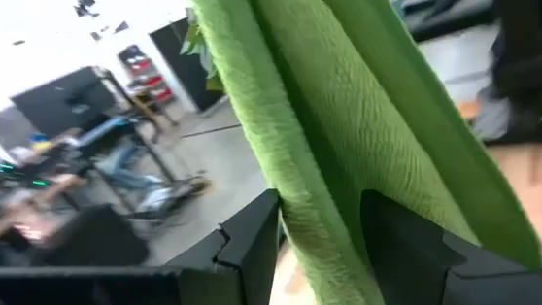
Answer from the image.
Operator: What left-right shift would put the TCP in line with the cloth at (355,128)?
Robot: Right by 1 cm.
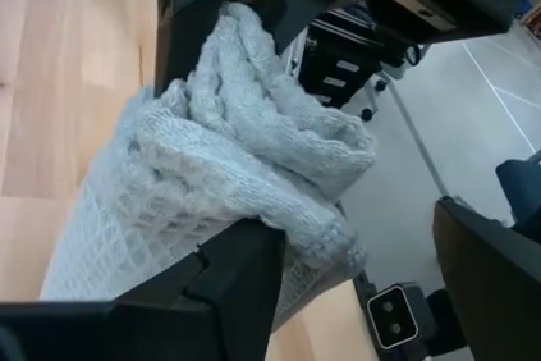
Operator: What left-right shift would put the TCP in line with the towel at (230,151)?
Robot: Left by 3 cm.
